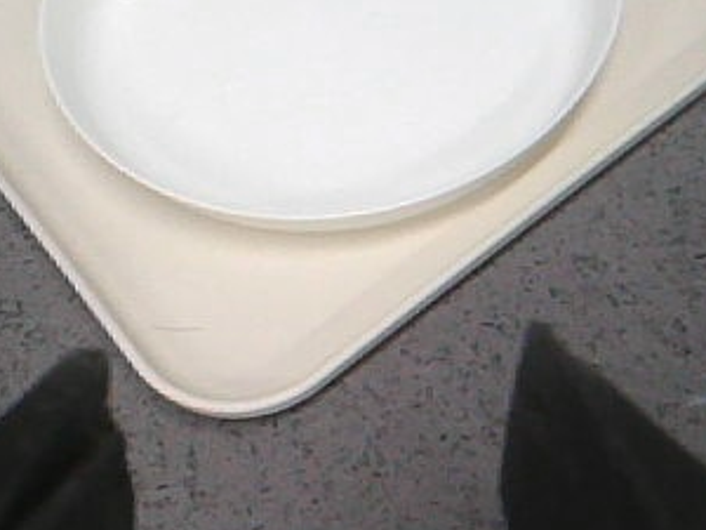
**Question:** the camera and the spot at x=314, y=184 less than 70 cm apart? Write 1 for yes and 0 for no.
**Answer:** 1

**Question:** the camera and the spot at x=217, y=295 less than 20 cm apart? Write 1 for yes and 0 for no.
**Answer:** 0

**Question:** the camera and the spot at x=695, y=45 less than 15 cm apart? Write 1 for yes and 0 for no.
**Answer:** 0

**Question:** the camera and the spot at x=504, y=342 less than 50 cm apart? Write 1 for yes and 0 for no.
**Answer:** 1

